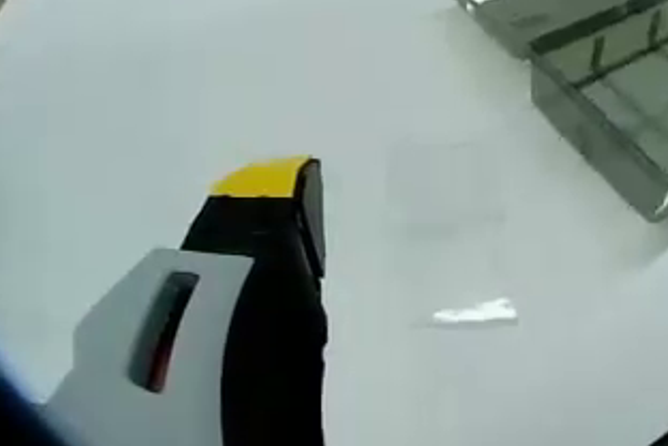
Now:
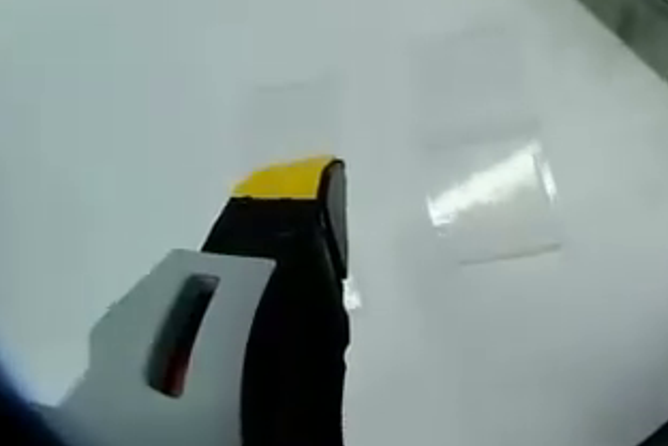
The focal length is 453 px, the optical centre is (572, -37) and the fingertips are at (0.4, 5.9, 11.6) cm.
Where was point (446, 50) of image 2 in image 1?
[430, 156]
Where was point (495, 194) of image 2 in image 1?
[461, 283]
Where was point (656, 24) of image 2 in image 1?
[612, 151]
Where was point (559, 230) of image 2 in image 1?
[516, 319]
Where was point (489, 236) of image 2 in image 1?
[454, 317]
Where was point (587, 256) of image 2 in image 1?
[532, 340]
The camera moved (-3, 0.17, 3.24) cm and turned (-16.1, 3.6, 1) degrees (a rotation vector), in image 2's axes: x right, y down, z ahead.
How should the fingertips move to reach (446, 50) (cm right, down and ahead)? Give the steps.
Same point in image 1: (430, 156)
Lens distortion: too large to triangulate
Depth by eye ≈ 20.2 cm
Right of the camera ≈ -5.8 cm
Down from the camera ≈ 4.0 cm
From the fingertips = (right, down, depth) − fingertips = (-5.8, 4.0, 20.2) − (0.4, 5.9, 11.6) = (-6.2, -1.9, 8.6) cm
Between the fingers? no
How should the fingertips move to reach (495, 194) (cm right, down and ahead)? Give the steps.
Same point in image 1: (461, 283)
Lens distortion: too large to triangulate
Depth by eye ≈ 15.7 cm
Right of the camera ≈ -2.9 cm
Down from the camera ≈ 8.9 cm
From the fingertips = (right, down, depth) − fingertips = (-2.9, 8.9, 15.7) − (0.4, 5.9, 11.6) = (-3.3, 3.0, 4.1) cm
Between the fingers? no
